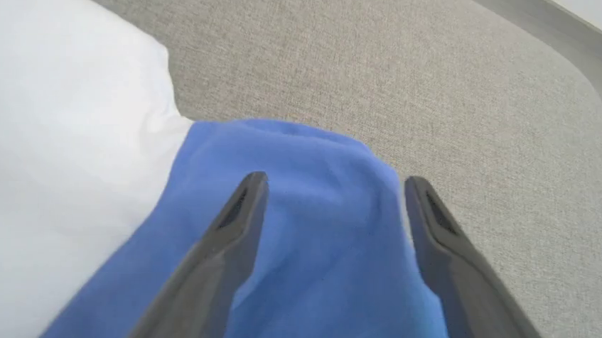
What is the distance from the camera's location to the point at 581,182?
9.71 inches

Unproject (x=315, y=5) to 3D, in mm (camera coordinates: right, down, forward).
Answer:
(9, -100, 209)

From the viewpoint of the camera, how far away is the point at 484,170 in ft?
0.683

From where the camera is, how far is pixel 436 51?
0.234 m

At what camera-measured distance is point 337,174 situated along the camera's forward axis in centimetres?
11.2

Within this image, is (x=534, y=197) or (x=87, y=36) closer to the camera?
(x=87, y=36)

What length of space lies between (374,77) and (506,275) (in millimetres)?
133

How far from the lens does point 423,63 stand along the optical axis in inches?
8.81

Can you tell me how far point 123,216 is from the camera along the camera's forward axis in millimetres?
124

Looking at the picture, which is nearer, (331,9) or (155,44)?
(155,44)

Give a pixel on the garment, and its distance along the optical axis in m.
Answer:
[322,281], 0.108 m

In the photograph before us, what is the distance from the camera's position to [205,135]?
138 mm

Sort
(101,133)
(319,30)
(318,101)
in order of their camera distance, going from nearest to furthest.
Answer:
(101,133)
(318,101)
(319,30)

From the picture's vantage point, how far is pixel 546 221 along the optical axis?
0.708 ft

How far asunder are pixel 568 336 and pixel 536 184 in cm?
9.2

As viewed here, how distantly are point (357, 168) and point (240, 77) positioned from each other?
8.7 cm

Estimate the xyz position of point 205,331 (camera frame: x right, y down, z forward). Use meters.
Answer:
(-0.018, 0.030, 0.068)

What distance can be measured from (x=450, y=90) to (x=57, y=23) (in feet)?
0.696
